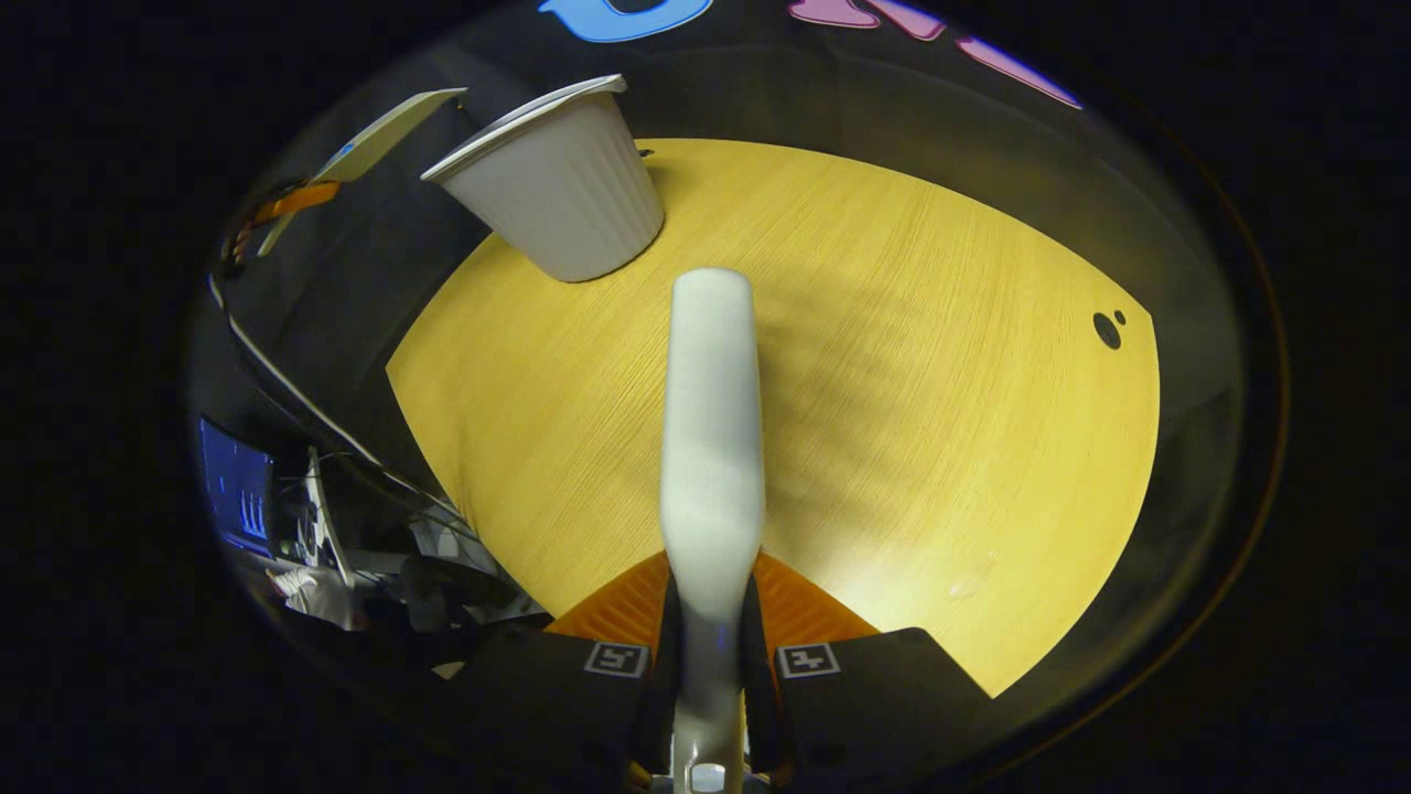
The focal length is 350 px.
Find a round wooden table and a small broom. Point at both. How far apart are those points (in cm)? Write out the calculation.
Round wooden table: pixel (904, 418), depth: about 22.9 cm
Small broom: pixel (712, 431), depth: about 10.5 cm
Offset in the image plane: about 14.2 cm
Depth offset = 22.9 - 10.5 = 12.4 cm
Distance = sqrt(offset in the image plane^2 + depth offset^2) = sqrt(14.2^2 + 12.4^2) = 18.9 cm
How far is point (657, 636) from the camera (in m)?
0.077
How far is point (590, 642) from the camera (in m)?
0.067
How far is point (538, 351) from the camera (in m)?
0.331
